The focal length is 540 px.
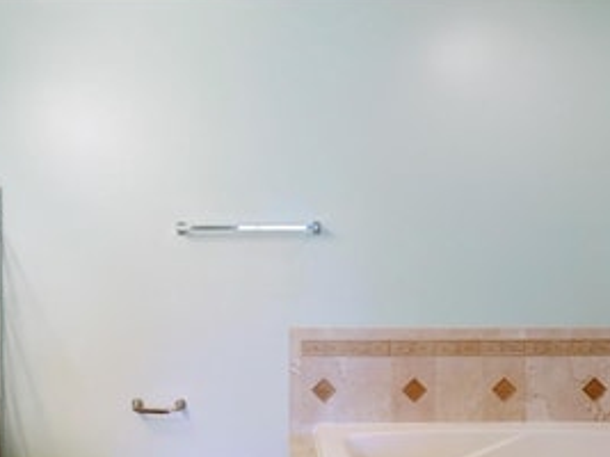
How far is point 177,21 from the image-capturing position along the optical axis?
2.26 meters

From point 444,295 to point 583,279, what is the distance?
584 millimetres

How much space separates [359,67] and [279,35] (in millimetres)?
359

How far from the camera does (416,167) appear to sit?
2.30m

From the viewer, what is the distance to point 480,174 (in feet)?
7.59

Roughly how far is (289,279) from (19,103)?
1.34m

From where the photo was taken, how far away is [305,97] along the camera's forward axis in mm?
2285

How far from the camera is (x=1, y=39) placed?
221 centimetres

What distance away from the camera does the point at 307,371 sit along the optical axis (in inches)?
89.4

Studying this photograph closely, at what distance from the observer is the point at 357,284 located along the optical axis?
2.29 metres

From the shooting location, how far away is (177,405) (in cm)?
222

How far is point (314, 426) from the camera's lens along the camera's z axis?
2.26 meters

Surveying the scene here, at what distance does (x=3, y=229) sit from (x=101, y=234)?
402 mm

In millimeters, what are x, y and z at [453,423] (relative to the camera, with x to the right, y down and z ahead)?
(606, 812, 2278)

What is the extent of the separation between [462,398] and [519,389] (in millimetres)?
241

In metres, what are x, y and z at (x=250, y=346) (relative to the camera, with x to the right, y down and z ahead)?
(-0.24, 0.50, 2.27)

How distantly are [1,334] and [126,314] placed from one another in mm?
518

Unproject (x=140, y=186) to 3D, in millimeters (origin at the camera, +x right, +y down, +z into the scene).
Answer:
(-696, -175, 2244)
